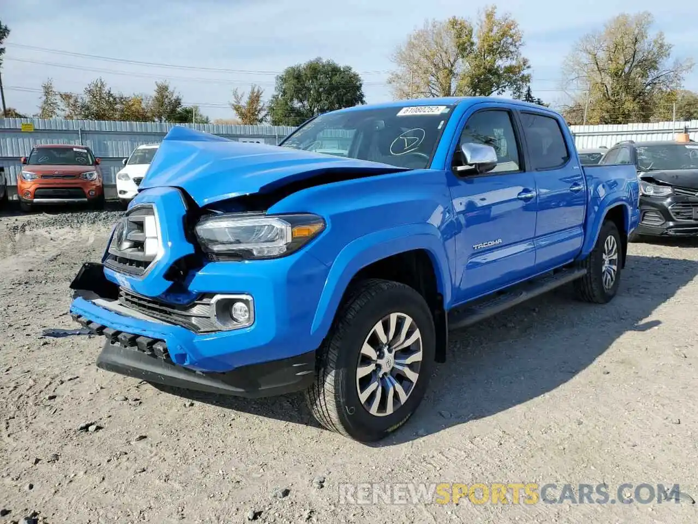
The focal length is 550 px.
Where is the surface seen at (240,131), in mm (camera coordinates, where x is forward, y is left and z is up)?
(22188, 4416, 5301)

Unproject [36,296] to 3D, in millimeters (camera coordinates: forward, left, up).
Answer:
(5738, 3283, -358)

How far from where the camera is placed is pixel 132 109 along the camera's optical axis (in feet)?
124

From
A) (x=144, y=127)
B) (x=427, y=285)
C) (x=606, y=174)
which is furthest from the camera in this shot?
(x=144, y=127)

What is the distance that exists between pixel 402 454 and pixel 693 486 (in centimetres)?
135

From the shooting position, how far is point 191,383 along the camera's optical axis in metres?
2.59

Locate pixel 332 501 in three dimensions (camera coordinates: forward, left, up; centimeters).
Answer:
(245, 7, -107)

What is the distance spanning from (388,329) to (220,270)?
95cm

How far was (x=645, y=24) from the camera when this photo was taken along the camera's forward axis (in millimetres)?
43438

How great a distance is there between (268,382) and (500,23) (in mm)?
49140

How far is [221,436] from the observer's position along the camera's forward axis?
9.75 feet

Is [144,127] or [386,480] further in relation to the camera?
[144,127]

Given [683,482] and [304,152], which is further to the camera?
[304,152]

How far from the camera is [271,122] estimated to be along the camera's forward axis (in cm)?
5253

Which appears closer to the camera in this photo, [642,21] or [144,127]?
[144,127]

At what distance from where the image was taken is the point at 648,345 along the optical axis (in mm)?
4371

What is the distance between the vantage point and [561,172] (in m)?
4.61

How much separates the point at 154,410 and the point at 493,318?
3.14m

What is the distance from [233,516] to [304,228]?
128 cm

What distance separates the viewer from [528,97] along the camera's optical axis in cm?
4878

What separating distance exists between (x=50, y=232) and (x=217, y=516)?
31.4 ft

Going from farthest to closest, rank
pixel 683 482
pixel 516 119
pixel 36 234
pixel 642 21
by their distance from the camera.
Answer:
pixel 642 21 > pixel 36 234 > pixel 516 119 > pixel 683 482

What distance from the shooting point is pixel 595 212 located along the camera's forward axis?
5.13 meters
